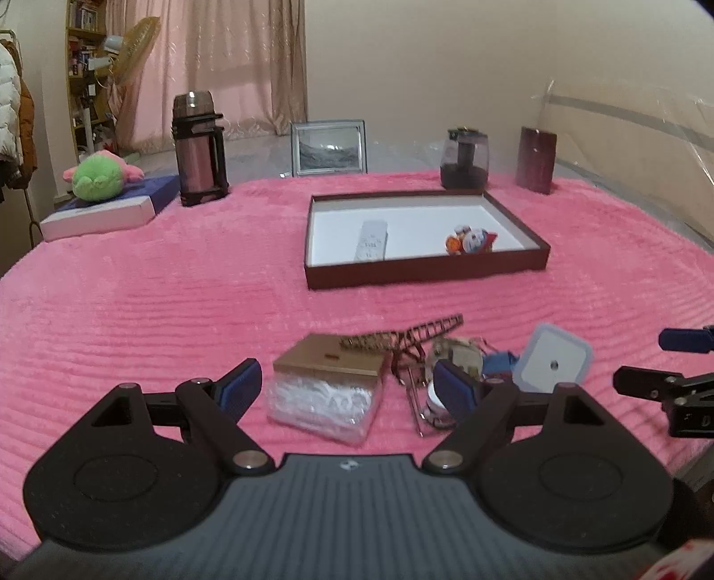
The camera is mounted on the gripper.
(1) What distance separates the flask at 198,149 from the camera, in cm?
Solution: 68.8 cm
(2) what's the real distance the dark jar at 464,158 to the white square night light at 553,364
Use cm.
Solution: 62.8 cm
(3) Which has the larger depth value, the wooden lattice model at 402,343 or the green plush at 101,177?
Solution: the green plush
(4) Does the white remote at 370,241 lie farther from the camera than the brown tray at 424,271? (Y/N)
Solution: Y
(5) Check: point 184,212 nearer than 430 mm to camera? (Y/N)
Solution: N
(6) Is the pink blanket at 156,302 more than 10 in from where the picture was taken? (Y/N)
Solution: Y
